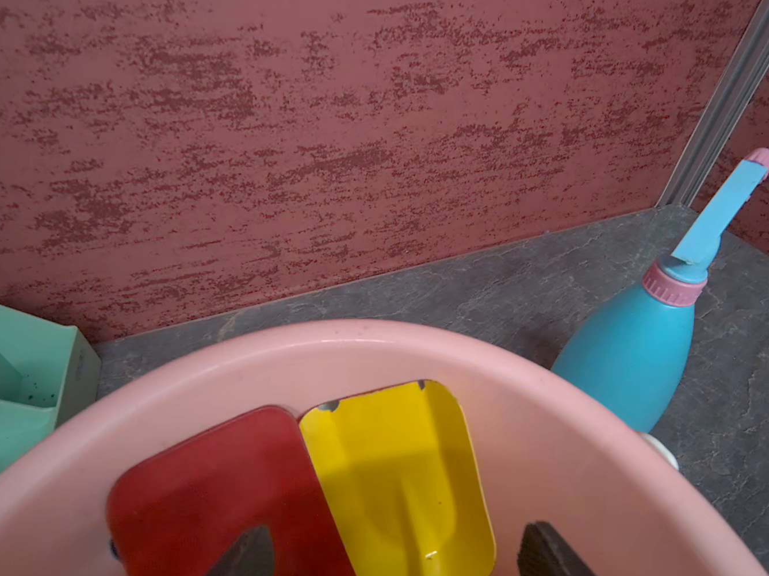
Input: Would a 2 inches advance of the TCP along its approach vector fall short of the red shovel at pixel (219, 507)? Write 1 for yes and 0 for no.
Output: 0
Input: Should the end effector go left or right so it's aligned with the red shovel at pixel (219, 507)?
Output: left
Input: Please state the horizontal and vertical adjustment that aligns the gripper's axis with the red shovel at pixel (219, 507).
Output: 2.4 inches left and 1.1 inches down
